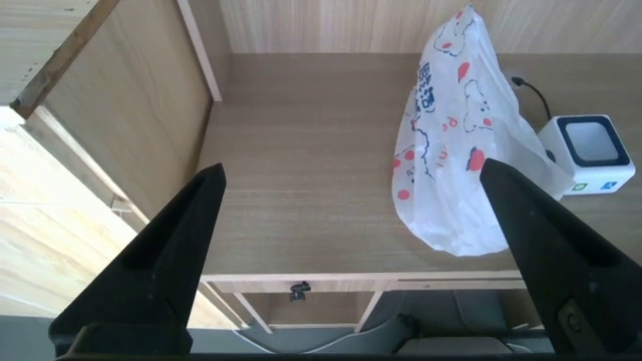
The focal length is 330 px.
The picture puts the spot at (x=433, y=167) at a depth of 45.0 cm.
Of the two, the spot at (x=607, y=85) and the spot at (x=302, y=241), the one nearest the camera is the spot at (x=302, y=241).
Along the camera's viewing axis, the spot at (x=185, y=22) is 50.2 cm out.
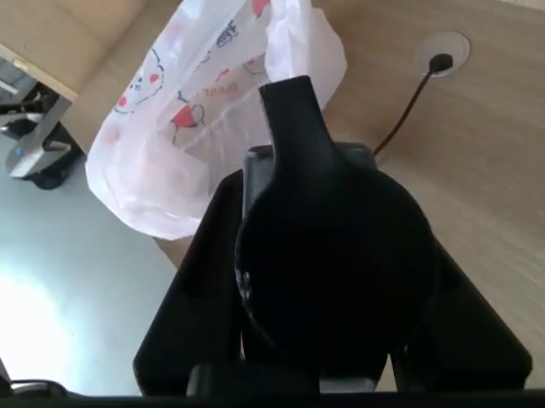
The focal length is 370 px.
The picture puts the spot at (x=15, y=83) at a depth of 226.1 cm.
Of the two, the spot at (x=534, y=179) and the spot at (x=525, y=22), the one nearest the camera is the spot at (x=534, y=179).
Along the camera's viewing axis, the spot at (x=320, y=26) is 41.4 cm out.
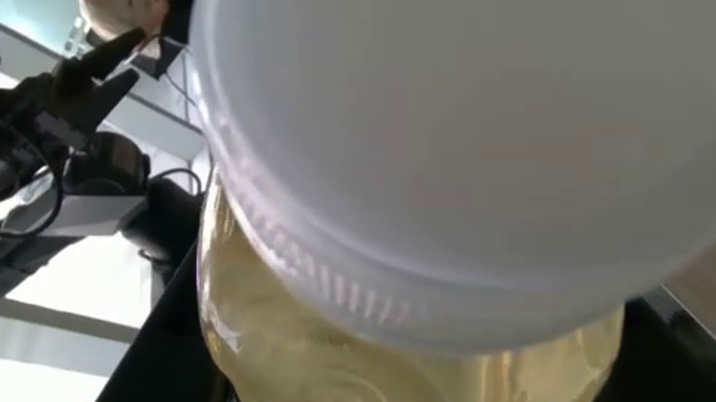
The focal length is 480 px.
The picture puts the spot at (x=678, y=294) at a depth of 36.3 cm.
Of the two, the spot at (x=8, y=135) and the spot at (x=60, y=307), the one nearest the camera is the spot at (x=8, y=135).
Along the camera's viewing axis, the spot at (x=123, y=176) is 50.6 cm out.
